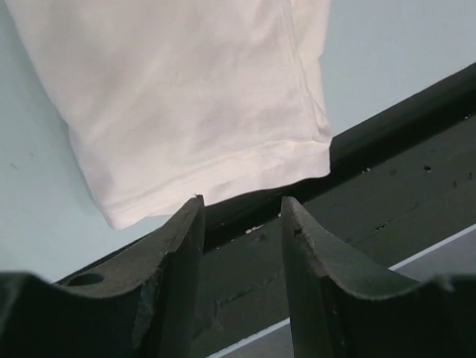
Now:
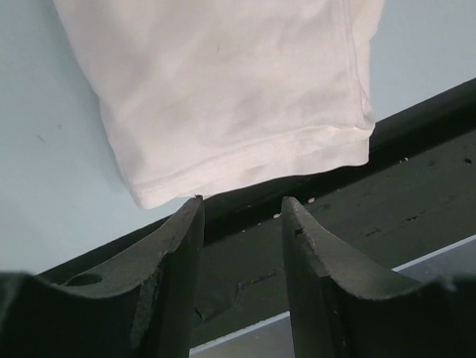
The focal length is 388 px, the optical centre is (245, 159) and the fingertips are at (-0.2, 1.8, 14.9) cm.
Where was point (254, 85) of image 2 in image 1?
[213, 106]
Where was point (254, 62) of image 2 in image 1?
[211, 85]
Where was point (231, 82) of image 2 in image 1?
[190, 104]
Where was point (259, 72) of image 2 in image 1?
[216, 94]
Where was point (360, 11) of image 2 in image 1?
[305, 33]
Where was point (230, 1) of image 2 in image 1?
[183, 30]
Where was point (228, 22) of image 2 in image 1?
[183, 49]
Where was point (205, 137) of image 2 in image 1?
[171, 156]
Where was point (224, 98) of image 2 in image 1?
[186, 119]
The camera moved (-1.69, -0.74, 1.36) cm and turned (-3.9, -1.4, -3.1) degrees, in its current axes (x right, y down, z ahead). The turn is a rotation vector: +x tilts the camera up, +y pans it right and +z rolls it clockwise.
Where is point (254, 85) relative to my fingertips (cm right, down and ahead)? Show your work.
In image 1: (213, 106)
Lens distortion: small
With the camera's turn undone = (213, 106) rotated by (3.9, 1.4, 3.1) degrees = (226, 78)
Disparity in x = 226 - 254 = -28 px
Pixels from centre = 226 - 245 = -19 px
Depth = (focal length · move right - pixels from centre · move ahead) / disparity = (388 · (-1.69) - (-19) · 1.36) / (-28) = (-655.72 - (-25.84)) / (-28) = -629.88 / (-28) = 22.5 cm
Right of the camera = (x - centre x) · depth / focal length = (254 - 245) · 22.5 / 388 = 0.5 cm
Down from the camera = (y - centre y) · depth / focal length = (85 - 159) · 22.5 / 388 = -4.3 cm
Offset = (right, down, depth) - fingertips = (0.5, -4.3, 22.5) - (-0.2, 1.8, 14.9) = (0.7, -6.1, 7.6) cm
Between the fingers? no
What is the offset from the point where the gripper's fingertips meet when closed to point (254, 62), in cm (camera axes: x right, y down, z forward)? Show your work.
In image 1: (211, 85)
Lens distortion: small
With the camera's turn undone = (211, 85) rotated by (3.9, 1.4, 3.1) degrees = (225, 56)
Disparity in x = 225 - 254 = -29 px
Pixels from centre = 225 - 245 = -20 px
Depth = (focal length · move right - pixels from centre · move ahead) / disparity = (388 · (-1.69) - (-20) · 1.36) / (-29) = (-655.72 - (-27.2)) / (-29) = -628.52 / (-29) = 21.7 cm
Right of the camera = (x - centre x) · depth / focal length = (254 - 245) · 21.7 / 388 = 0.5 cm
Down from the camera = (y - centre y) · depth / focal length = (62 - 159) · 21.7 / 388 = -5.4 cm
Offset = (right, down, depth) - fingertips = (0.5, -5.4, 21.7) - (-0.2, 1.8, 14.9) = (0.7, -7.2, 6.8) cm
Between the fingers? no
